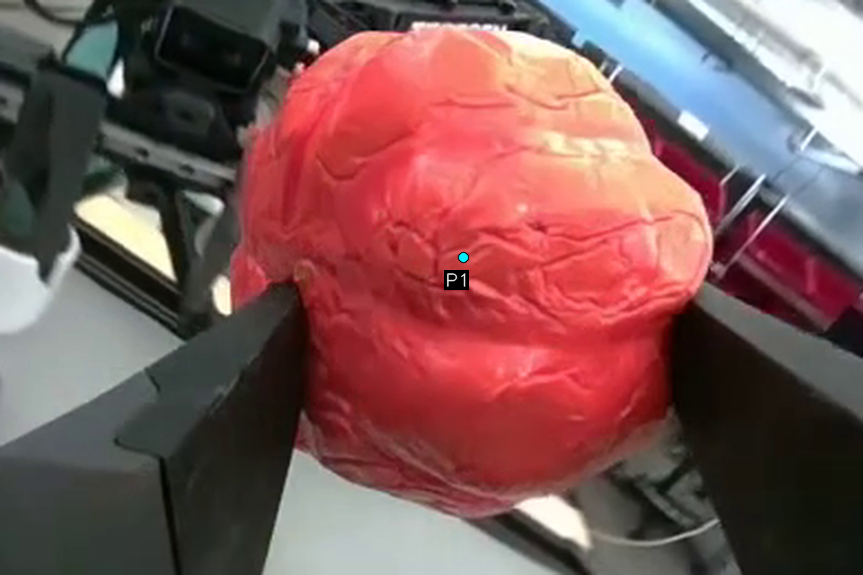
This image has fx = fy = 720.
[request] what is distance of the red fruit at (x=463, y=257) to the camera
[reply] 91 millimeters.
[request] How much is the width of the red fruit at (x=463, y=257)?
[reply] 68 millimeters.
